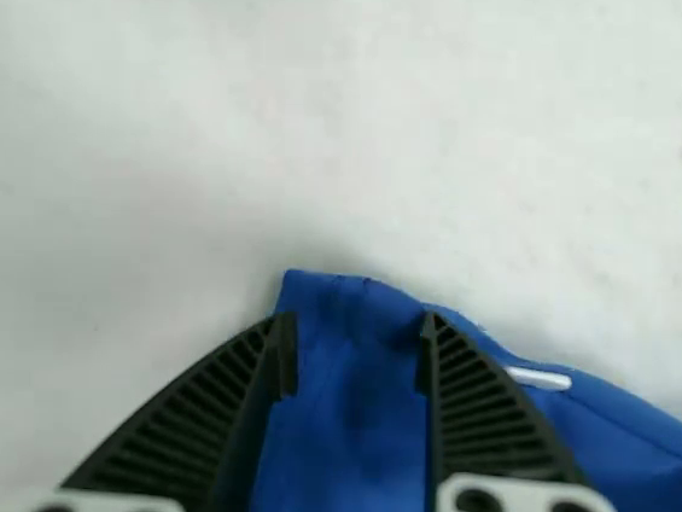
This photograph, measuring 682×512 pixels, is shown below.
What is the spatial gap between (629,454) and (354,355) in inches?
2.84

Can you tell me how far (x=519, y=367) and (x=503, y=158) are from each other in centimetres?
5.2

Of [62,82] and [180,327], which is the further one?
[180,327]

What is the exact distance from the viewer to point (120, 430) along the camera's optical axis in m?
0.090

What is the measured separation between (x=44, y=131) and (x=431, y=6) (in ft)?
0.302

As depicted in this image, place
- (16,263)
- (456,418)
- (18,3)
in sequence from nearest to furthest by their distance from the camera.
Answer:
(456,418), (18,3), (16,263)

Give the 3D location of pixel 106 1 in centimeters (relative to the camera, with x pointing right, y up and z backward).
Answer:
(-5.1, 5.5, -11.6)

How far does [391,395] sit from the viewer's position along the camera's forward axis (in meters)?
0.140

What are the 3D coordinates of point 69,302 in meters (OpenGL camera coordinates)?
(-0.071, -0.012, -0.140)

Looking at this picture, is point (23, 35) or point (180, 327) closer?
point (23, 35)

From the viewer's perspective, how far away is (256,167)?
0.129 metres

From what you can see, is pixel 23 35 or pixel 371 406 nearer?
pixel 23 35

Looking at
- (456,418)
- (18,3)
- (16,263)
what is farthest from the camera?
(16,263)

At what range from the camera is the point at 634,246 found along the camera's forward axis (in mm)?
138

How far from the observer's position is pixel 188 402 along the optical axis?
9.8 centimetres

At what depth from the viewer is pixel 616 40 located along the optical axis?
121mm

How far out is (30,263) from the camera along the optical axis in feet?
0.447

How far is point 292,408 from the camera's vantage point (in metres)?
0.141

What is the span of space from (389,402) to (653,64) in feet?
0.327

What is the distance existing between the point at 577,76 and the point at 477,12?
0.027m

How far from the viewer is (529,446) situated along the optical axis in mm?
88

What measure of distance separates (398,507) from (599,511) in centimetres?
8.1

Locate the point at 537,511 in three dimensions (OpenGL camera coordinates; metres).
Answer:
(0.026, -0.034, -0.074)
